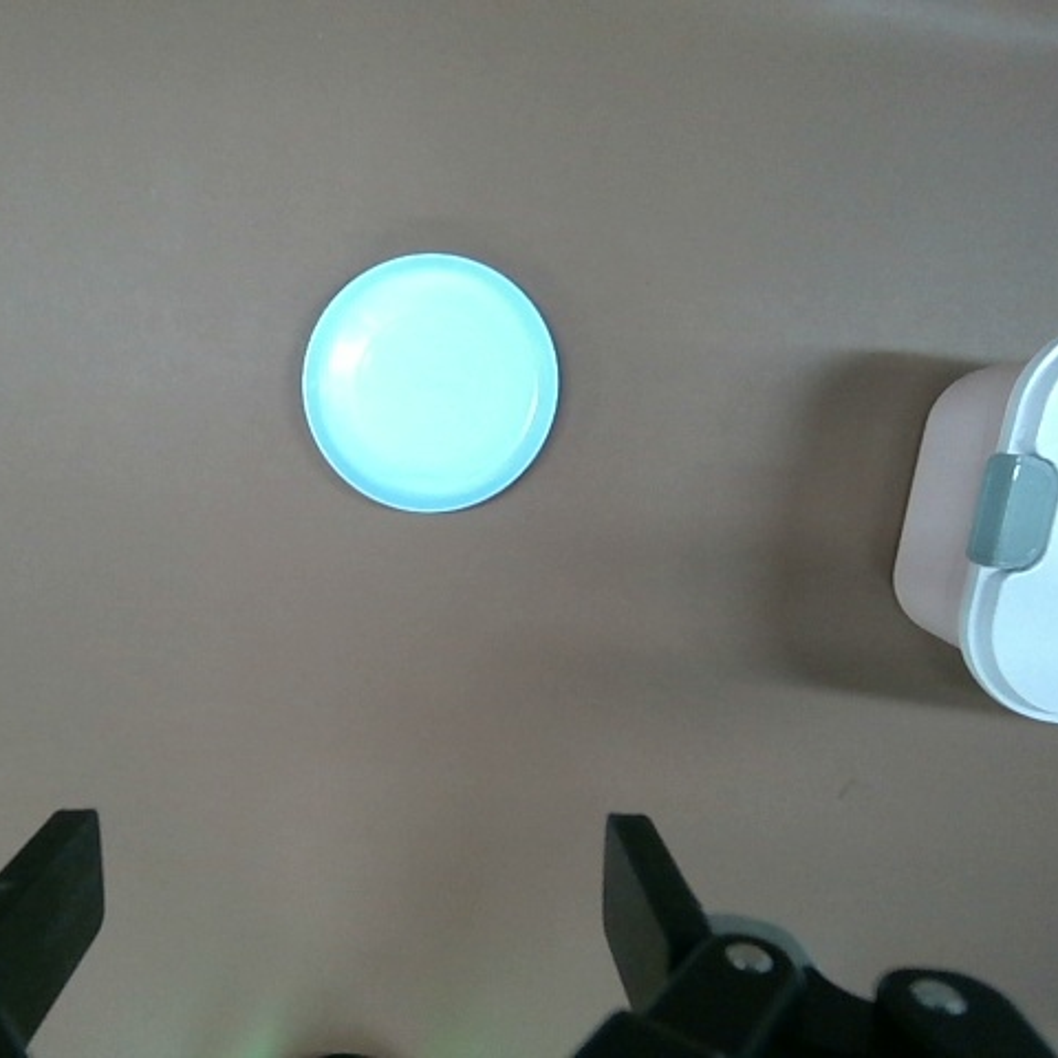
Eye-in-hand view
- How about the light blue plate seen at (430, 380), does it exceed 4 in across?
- Yes.
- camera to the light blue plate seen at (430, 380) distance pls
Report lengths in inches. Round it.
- Its depth is about 25 in.
